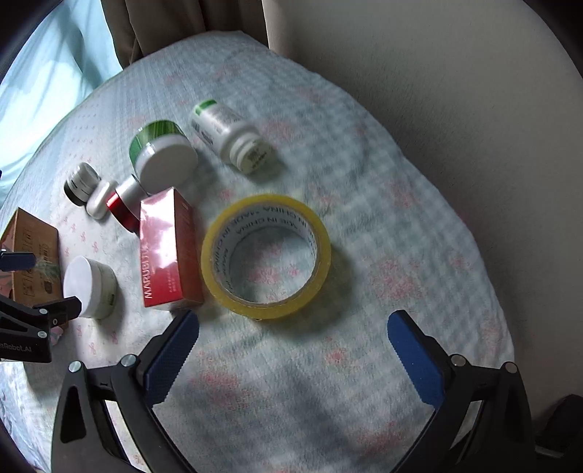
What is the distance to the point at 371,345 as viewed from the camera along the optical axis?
146 mm

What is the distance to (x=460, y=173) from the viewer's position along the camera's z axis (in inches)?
11.55

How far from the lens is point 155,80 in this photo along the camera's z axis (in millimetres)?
265

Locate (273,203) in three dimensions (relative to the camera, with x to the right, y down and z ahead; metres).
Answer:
(-0.013, -0.032, 0.153)

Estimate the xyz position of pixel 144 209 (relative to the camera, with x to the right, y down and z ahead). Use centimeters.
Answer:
(-12.0, -3.2, 15.2)

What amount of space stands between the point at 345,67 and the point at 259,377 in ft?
1.941

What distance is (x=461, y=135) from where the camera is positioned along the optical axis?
0.248 m

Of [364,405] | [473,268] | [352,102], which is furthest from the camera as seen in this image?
[352,102]

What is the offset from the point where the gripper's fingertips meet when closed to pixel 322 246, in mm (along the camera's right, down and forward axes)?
(18, -38, 10)

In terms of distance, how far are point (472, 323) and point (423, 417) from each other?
93 mm

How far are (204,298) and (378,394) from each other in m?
0.153

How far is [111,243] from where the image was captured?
186 millimetres

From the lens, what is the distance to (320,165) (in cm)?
19.1

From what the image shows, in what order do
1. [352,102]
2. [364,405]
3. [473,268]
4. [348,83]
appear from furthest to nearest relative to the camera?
[348,83], [352,102], [473,268], [364,405]

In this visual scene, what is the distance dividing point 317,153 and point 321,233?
0.311ft

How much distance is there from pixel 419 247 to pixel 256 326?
0.146 m

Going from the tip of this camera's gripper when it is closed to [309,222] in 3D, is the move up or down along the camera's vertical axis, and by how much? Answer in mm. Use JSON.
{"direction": "up", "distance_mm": 54}

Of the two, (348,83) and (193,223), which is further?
(348,83)

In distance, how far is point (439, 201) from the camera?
0.591 ft

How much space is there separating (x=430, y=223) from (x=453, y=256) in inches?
1.47

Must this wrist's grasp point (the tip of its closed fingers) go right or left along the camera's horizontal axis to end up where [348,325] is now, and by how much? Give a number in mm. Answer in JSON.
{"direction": "right", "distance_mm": 39}

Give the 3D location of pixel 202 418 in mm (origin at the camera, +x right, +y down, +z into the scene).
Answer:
(-72, 137, 131)

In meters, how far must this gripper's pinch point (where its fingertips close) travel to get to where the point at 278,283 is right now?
0.037

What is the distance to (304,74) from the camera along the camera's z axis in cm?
23.8

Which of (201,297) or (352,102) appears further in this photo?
(352,102)

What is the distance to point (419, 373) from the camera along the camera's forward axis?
6.9 cm

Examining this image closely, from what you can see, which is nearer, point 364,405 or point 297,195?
point 364,405
